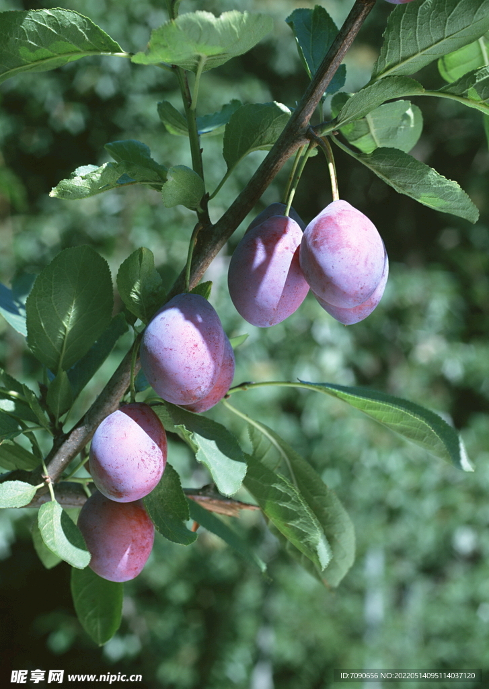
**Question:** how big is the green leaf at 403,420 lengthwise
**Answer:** 3.4 inches

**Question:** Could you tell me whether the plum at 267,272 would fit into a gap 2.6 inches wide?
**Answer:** yes

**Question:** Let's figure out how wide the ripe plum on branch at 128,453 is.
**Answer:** 1.2 inches

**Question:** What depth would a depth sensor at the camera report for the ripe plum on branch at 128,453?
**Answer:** 12.8 inches

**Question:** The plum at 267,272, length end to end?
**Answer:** 1.9 inches

